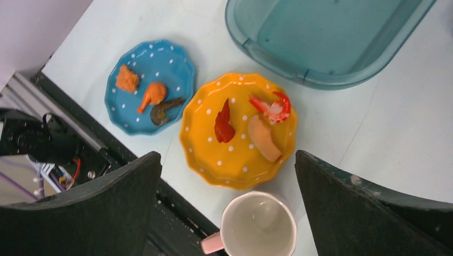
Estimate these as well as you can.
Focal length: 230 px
Say how far the tool tip is from the blue plate at [157, 61]. (Unit: centimetres) Reply in plain English.
Answer:
Measured at the fingertips, my distance to the blue plate at [157, 61] is 37.8 cm.
How far is the mug laterally from where the fingertips are, in centimetres? Reply in plain English.
Answer:
Measured sideways from the fingers, the position of the mug is 4.5 cm to the right.
Estimate the distance from the camera to the mug. (Unit: centimetres) Reply in plain English.
Answer:
From the lens, the mug is about 33.8 cm away.
How far is the orange plate at [230, 164] from where the fingertips are, in centimetres? Reply in plain English.
Answer:
Distance from the fingertips to the orange plate at [230, 164]: 23.0 cm.
